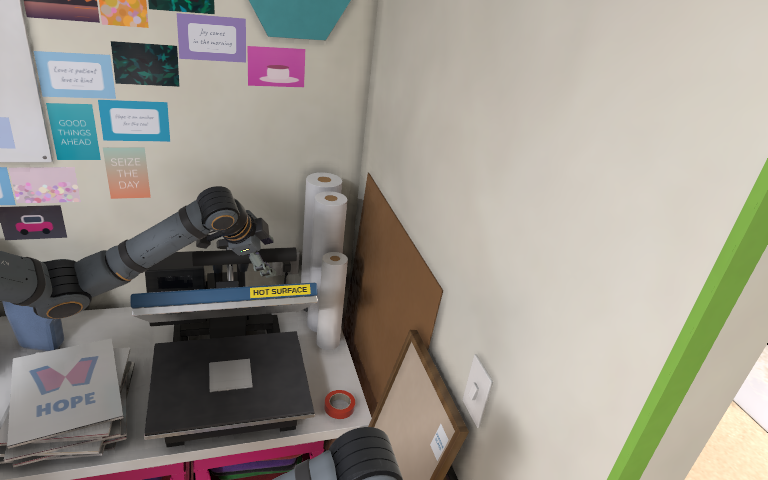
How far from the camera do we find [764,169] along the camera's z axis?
1.491 feet

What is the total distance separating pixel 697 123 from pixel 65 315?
1.03m

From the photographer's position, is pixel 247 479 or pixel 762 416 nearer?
pixel 247 479

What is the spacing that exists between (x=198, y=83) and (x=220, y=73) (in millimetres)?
62

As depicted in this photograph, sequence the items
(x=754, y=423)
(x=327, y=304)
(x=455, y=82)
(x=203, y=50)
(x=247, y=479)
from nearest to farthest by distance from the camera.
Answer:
(x=455, y=82)
(x=203, y=50)
(x=327, y=304)
(x=247, y=479)
(x=754, y=423)

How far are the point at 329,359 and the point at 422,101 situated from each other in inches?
31.53

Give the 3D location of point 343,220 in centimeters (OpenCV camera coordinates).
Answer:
(-11.2, -5.4, 150.8)

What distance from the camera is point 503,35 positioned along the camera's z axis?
33.16 inches

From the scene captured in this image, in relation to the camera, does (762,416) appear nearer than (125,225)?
No

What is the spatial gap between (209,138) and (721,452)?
2507 millimetres

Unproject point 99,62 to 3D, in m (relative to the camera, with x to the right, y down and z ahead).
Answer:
(-0.693, -0.432, 1.326)

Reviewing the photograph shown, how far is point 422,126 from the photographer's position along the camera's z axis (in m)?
1.18

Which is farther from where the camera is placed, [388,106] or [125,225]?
[125,225]

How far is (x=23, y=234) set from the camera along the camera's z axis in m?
1.49

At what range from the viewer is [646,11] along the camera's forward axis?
0.57m

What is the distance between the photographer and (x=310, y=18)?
1400 mm

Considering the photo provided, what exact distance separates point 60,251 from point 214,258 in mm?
671

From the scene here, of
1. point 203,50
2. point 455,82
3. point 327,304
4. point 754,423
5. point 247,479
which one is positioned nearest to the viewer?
point 455,82

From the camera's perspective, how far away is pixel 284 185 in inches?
64.17

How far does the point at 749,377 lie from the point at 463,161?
9.015ft

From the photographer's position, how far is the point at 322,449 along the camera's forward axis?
5.448 feet

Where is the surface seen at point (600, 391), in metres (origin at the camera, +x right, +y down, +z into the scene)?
(0.264, 0.185, 0.664)

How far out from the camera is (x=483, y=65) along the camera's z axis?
35.71 inches
